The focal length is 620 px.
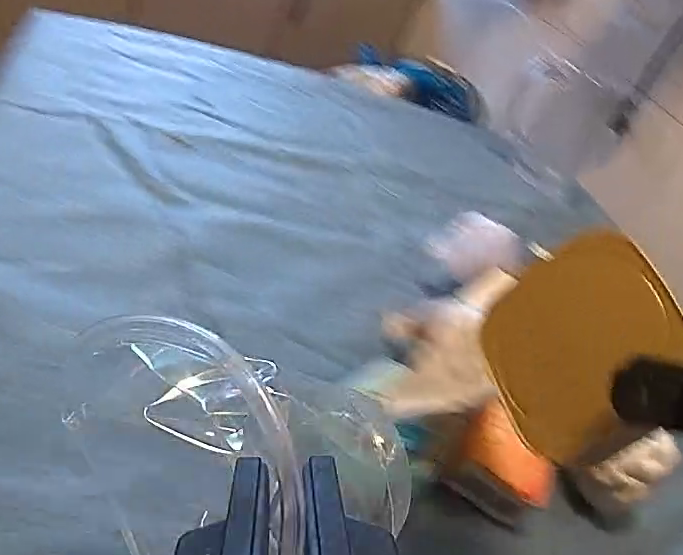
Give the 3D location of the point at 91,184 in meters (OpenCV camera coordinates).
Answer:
(-0.149, -0.058, 0.346)

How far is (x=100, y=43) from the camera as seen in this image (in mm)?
520

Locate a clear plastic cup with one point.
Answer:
[229, 409]

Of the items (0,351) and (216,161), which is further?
(216,161)

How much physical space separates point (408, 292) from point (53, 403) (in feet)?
0.789

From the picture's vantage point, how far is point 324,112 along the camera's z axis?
0.590 m

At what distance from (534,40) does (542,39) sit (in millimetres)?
24

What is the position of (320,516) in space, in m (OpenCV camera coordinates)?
(-0.003, 0.040, 0.099)

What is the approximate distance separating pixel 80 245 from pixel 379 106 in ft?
1.473

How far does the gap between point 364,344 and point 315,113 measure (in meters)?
0.312

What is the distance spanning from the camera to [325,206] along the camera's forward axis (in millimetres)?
443

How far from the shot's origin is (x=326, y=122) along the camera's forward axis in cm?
57.2

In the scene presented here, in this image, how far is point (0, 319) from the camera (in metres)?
0.240

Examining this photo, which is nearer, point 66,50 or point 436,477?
point 436,477

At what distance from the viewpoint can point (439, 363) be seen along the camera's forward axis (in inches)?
10.08

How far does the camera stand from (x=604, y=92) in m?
0.641

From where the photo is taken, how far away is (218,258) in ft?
1.122

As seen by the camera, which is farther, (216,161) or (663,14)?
(663,14)
